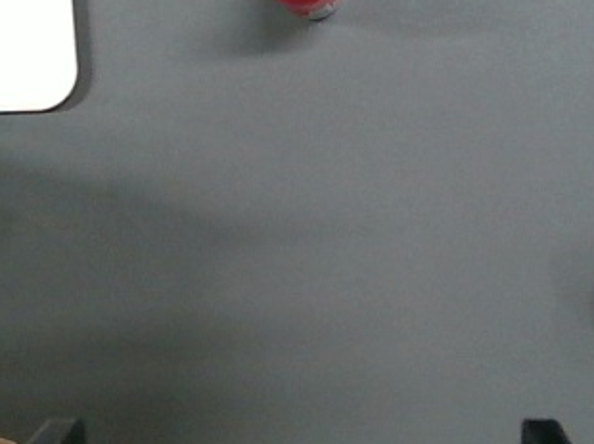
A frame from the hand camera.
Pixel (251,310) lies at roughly 64.3 centimetres from the camera.
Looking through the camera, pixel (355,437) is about 65.5 centimetres away.
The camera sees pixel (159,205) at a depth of 63.5 centimetres.
